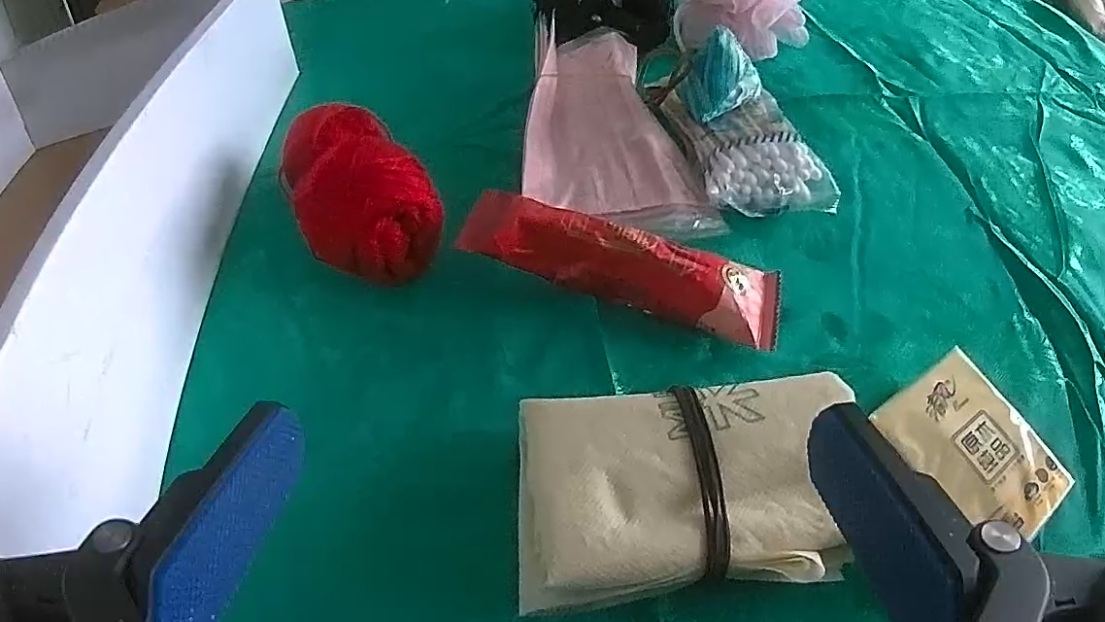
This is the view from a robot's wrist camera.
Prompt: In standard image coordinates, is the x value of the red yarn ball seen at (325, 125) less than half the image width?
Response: yes

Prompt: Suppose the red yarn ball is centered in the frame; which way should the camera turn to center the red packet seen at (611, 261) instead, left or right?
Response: right

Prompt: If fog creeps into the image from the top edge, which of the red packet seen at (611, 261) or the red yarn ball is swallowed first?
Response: the red yarn ball

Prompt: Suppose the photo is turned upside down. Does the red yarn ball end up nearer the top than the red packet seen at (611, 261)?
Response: no

